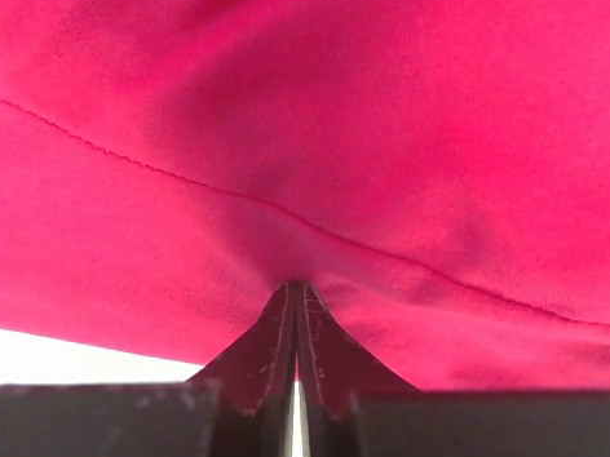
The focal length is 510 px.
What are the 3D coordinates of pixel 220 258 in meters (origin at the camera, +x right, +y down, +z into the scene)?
(-0.023, 0.008, 0.139)

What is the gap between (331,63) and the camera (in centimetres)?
10.9

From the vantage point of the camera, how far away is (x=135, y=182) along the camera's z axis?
12.9 cm

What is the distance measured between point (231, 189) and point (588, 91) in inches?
3.37

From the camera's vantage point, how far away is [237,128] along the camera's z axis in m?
0.118

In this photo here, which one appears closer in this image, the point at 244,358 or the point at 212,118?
the point at 244,358

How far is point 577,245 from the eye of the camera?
0.428 ft

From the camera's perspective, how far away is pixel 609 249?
13.1 cm

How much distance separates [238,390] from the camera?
0.244ft

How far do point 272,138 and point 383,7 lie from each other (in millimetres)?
38

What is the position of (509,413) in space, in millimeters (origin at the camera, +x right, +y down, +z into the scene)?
(13, 12, 32)

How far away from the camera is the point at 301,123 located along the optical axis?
0.116 metres

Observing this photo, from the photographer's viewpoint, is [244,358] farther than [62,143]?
No

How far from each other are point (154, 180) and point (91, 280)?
0.039 m

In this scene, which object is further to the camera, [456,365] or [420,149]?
[456,365]

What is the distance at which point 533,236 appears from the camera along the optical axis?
12.8cm

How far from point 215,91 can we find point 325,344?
6.1cm

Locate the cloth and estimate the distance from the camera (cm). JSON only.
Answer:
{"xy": [337, 74], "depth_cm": 10.9}
